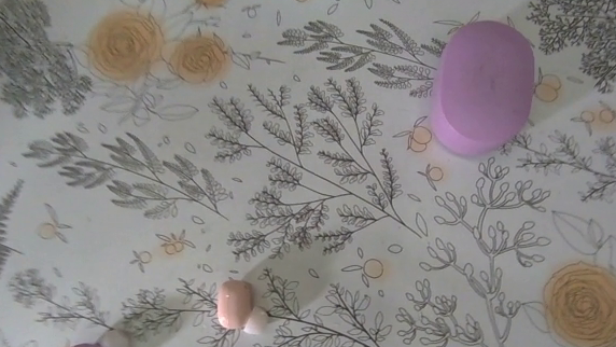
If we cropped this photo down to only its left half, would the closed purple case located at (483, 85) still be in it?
No
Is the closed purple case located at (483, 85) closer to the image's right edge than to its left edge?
Yes
